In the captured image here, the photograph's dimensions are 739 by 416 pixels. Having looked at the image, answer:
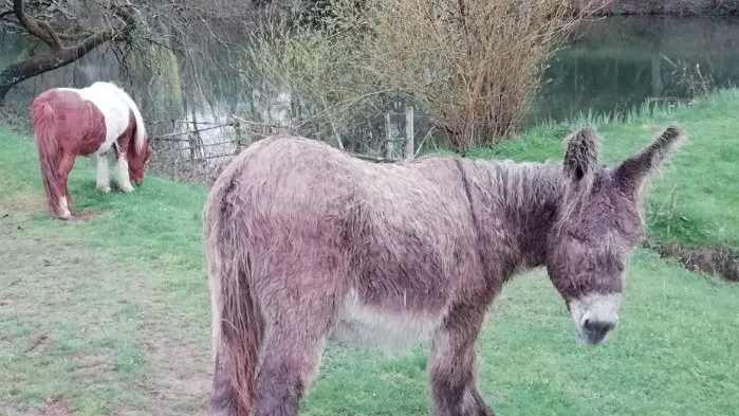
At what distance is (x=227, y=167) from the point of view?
278 cm

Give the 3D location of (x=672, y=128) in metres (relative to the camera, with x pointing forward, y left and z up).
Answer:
(2.88, -1.25, 0.33)

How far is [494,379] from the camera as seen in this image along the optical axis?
14.6ft

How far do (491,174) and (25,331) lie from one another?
352cm

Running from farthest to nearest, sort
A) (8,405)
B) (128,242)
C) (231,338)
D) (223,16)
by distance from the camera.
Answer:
1. (223,16)
2. (128,242)
3. (8,405)
4. (231,338)

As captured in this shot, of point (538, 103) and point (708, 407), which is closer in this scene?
point (708, 407)

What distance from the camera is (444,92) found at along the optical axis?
1284cm

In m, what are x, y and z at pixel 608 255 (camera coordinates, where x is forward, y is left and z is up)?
(2.83, -0.96, -0.19)

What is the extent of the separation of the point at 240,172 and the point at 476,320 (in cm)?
125

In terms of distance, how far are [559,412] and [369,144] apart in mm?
10144

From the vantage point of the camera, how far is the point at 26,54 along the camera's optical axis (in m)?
14.3

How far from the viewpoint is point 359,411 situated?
399 cm

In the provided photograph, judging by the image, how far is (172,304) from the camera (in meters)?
5.42

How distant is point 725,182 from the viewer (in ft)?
32.0

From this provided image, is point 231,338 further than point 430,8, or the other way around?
point 430,8

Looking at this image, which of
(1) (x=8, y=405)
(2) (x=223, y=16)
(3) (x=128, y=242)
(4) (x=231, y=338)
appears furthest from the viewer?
(2) (x=223, y=16)

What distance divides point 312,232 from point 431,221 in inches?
21.2

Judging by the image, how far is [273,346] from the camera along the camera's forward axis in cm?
265

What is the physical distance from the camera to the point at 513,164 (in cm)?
327

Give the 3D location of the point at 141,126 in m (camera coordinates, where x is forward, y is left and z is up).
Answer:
(8.63, 2.81, 1.00)

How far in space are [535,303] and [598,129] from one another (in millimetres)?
7426

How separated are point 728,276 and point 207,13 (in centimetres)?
1058
